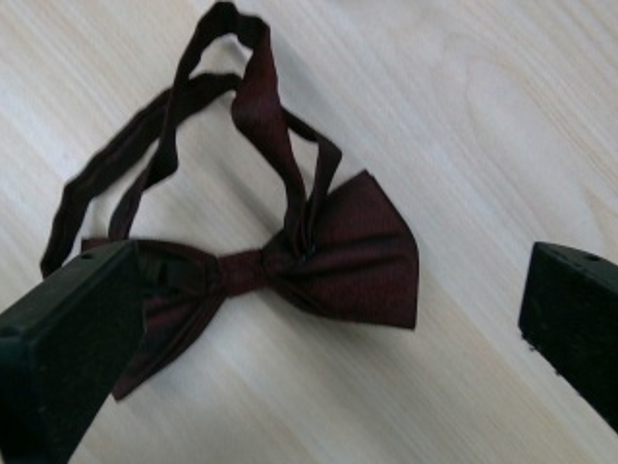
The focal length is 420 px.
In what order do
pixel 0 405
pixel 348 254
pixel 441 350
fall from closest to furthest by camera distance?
1. pixel 0 405
2. pixel 348 254
3. pixel 441 350

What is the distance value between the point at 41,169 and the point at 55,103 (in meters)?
0.026

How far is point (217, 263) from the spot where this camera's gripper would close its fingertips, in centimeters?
4.9

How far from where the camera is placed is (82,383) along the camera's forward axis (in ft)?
0.223

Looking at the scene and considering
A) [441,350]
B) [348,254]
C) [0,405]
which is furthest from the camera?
[441,350]

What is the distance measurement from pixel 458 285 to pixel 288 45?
0.116m

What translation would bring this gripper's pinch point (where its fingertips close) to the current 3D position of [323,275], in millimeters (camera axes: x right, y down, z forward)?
(0, 6, 32)

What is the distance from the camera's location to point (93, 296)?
0.072 m

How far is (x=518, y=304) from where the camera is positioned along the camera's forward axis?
0.170 meters

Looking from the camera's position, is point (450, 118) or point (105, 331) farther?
point (450, 118)

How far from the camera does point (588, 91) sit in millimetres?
173

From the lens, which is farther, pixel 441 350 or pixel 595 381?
pixel 441 350

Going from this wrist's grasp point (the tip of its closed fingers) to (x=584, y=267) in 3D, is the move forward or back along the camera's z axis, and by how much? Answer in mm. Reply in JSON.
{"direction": "back", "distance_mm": 34}

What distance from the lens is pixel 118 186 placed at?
0.159m

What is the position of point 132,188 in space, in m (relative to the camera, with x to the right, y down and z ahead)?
(-0.062, -0.015, 0.146)

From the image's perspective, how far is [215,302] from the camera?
5.65 inches

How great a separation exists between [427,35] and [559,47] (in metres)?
0.054

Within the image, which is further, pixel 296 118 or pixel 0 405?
pixel 296 118

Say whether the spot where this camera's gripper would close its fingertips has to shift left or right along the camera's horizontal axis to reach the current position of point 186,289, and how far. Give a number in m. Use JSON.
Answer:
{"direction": "left", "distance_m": 0.045}

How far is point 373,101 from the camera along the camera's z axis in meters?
0.166

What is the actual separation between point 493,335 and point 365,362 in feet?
0.171

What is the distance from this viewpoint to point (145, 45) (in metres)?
0.160

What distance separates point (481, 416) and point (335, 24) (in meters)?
0.166

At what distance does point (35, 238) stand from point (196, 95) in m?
0.083

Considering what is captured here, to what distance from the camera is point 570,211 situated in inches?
6.77

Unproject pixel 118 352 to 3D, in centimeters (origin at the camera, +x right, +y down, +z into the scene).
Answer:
(-3.7, 2.3, 8.0)

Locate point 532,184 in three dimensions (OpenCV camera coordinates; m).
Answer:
(0.089, -0.019, 0.171)
